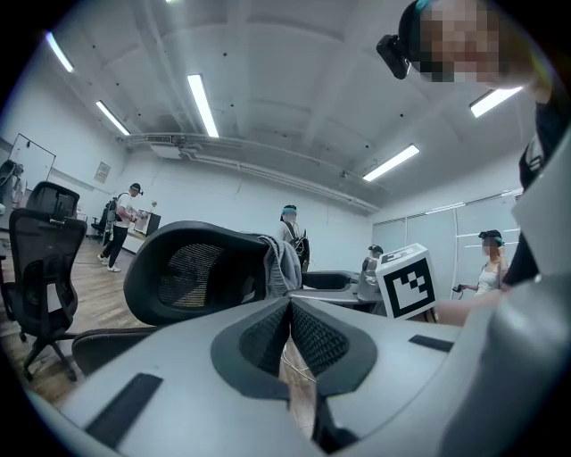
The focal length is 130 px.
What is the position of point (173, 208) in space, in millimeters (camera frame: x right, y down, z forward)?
(-2920, -549, 2851)

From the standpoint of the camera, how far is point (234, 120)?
97.60 inches

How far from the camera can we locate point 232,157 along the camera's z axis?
9.948ft

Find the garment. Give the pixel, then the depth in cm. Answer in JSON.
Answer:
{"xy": [284, 263], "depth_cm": 22.5}

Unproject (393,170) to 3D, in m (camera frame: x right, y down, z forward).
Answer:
(2.611, -1.474, 2.659)

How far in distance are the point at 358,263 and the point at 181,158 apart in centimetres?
586.7

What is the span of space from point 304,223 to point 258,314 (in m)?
3.44

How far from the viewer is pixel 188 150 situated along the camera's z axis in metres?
2.64

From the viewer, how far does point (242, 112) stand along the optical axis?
7.535ft

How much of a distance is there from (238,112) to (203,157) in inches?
53.64

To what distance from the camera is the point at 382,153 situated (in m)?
2.58

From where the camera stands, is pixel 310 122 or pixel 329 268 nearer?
pixel 310 122

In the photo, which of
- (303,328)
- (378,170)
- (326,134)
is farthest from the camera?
(326,134)

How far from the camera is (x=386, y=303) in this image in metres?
0.11

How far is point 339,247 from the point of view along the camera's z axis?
3.58 meters

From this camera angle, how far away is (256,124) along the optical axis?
2596 millimetres

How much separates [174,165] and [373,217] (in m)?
5.96

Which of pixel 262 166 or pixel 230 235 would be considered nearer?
pixel 230 235
